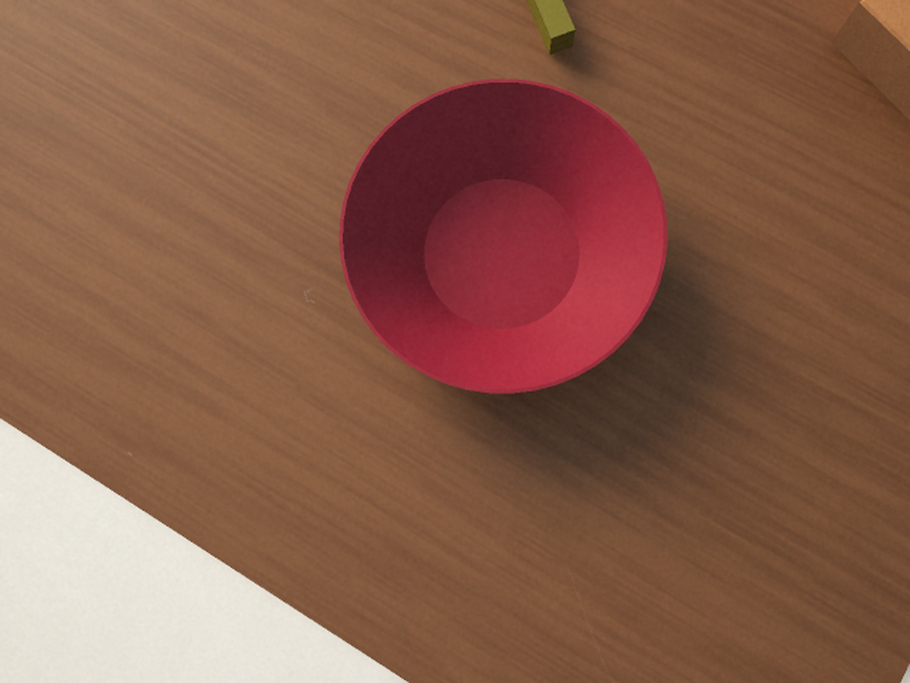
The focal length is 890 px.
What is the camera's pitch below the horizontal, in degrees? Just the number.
79
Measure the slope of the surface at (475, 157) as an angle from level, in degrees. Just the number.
44
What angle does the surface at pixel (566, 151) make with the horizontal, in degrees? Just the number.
45
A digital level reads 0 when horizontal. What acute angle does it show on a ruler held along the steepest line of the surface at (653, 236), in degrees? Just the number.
48
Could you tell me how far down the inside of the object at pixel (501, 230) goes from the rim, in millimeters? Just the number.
23
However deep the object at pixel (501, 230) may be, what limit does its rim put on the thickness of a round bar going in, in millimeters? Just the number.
94
